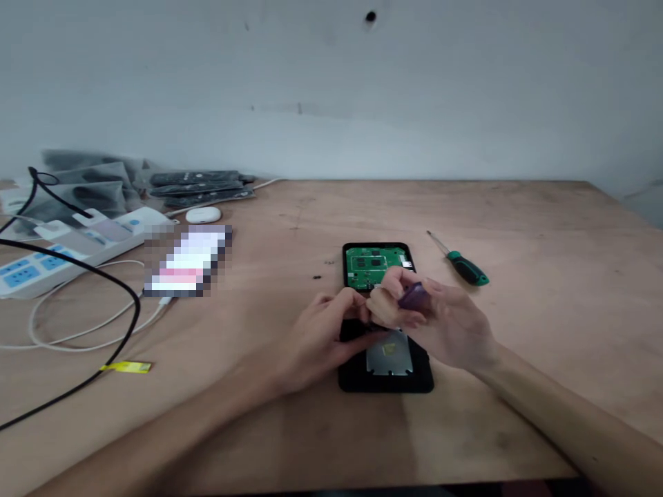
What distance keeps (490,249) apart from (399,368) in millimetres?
302

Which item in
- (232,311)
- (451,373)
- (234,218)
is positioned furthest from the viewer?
(234,218)

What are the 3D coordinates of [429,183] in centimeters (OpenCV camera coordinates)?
(23.9, -20.8, 52.0)

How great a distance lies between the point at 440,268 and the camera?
348 mm

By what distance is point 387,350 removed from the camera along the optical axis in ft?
0.83

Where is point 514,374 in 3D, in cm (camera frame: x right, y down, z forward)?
(15.9, 14.5, 17.9)

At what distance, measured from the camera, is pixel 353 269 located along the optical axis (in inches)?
13.44

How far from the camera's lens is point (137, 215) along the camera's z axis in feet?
1.35

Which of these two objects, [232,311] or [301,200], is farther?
[301,200]

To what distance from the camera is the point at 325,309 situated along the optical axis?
0.732 ft

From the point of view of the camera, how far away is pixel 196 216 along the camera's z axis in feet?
1.38

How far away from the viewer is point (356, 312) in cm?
24.6

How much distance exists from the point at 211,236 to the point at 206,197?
129mm

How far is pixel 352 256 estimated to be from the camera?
35.7 cm

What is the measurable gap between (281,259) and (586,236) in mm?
580

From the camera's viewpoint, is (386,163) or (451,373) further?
(386,163)

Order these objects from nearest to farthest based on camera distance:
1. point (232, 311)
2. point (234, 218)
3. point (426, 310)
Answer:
1. point (426, 310)
2. point (232, 311)
3. point (234, 218)

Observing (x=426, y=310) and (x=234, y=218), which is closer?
(x=426, y=310)

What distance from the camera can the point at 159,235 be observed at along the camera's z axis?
0.39 m

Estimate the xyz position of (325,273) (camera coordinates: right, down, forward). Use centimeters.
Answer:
(-0.8, 5.4, 34.6)

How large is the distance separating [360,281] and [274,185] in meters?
0.37

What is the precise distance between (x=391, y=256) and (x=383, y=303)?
16.6 centimetres

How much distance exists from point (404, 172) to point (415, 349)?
0.47 meters
